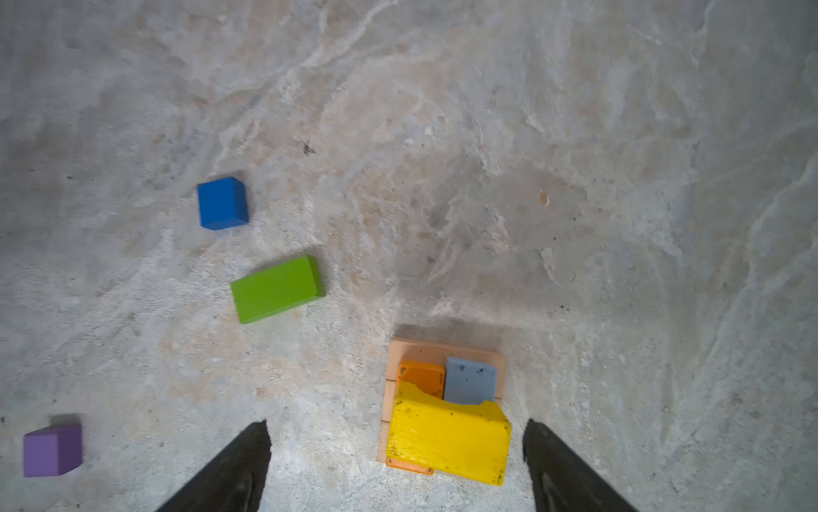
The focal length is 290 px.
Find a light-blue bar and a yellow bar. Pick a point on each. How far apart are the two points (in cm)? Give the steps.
Light-blue bar: at (471, 381), depth ≈ 16.9 cm
Yellow bar: at (446, 438), depth ≈ 14.2 cm
Offset across the image ≈ 2.6 cm
Depth offset = 16.9 − 14.2 = 2.7 cm
Total distance = √(offset across the image² + depth offset²) = √(2.6² + 2.7²) = 3.7 cm
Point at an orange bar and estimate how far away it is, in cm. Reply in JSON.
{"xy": [423, 376], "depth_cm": 17.3}
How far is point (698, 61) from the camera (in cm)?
19.6
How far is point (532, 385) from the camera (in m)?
0.193
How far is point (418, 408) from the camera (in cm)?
14.5
